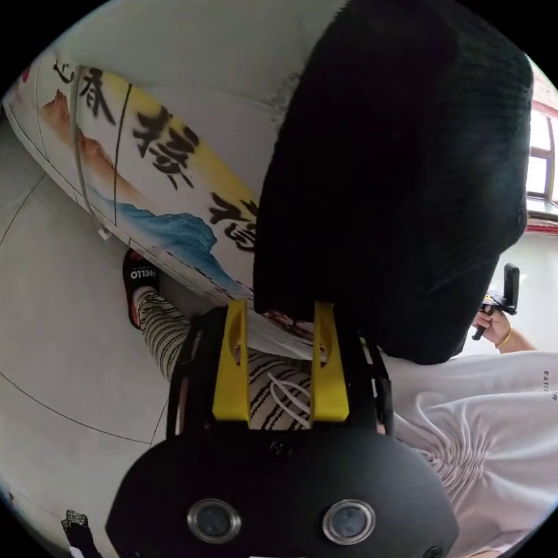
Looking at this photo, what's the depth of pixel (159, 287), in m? About 0.513 meters.
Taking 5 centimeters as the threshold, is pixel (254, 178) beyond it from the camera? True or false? True.
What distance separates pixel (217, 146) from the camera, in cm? About 7.1 centimeters.
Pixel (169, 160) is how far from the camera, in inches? About 3.4 inches.
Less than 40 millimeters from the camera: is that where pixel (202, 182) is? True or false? False.
